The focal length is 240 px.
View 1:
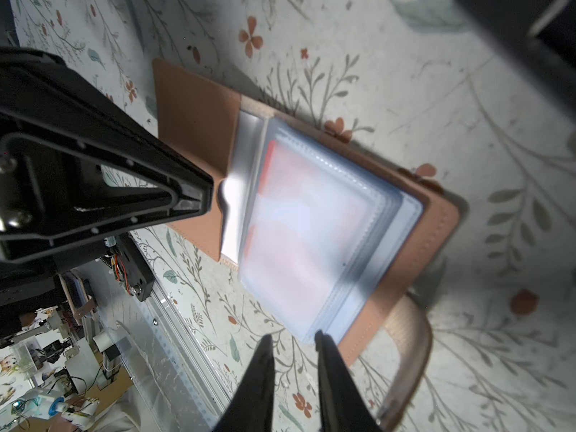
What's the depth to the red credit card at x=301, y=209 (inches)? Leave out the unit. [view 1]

4.2

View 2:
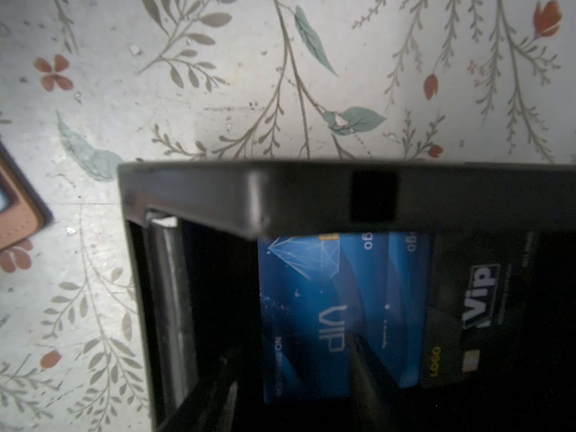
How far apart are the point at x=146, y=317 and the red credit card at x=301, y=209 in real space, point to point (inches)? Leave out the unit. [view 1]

14.1

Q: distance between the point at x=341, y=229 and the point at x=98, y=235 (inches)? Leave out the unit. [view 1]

4.3

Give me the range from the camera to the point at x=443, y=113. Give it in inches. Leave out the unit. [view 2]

4.4

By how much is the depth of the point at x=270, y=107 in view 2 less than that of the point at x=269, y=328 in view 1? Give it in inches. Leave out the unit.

2.8

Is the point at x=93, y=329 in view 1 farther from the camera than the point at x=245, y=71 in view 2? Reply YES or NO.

YES

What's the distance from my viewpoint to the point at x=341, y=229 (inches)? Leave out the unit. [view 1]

3.8

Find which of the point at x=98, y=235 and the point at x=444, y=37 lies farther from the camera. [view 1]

point at x=98, y=235

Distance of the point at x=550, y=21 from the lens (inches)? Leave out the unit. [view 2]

4.3

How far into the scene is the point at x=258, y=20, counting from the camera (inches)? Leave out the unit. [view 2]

3.8

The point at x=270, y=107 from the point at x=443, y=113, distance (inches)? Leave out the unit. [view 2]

3.2

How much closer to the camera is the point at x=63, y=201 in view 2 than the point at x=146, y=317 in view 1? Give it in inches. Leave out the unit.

10.2

